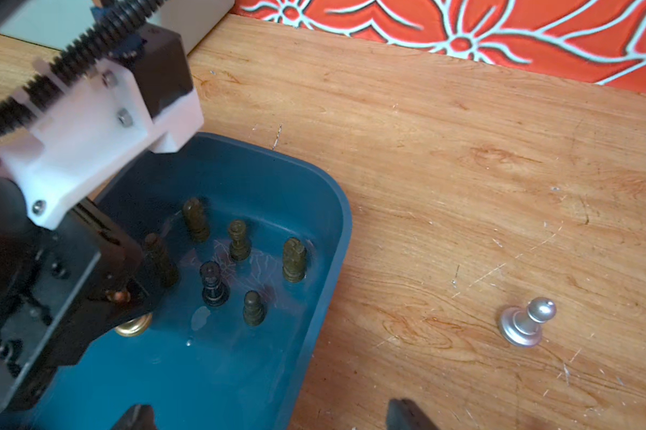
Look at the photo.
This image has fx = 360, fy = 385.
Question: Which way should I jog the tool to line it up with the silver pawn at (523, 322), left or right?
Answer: right

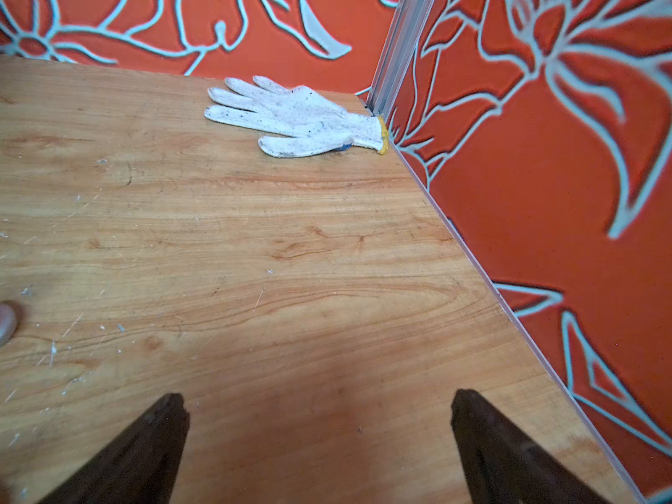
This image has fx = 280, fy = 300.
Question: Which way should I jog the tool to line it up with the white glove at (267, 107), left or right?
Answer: left

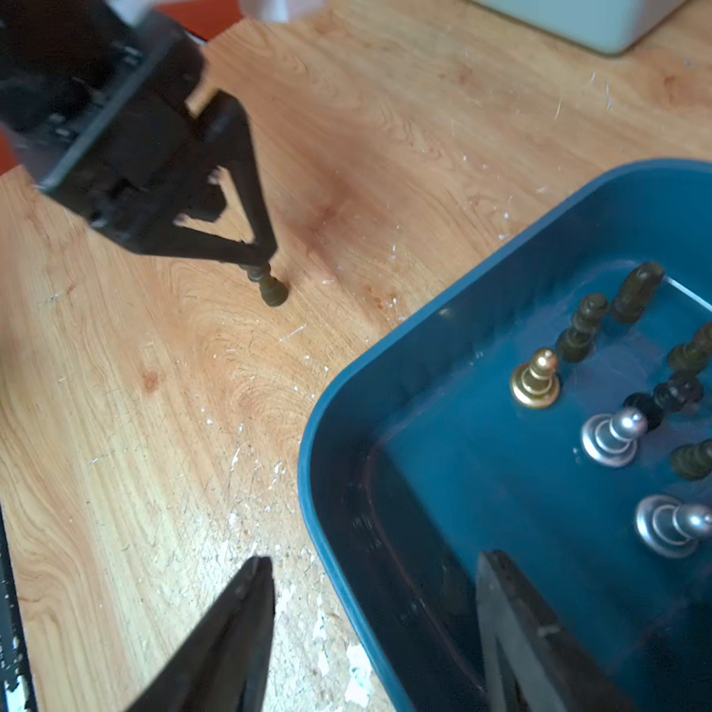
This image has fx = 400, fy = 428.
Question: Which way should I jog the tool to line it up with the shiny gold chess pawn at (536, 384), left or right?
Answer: right

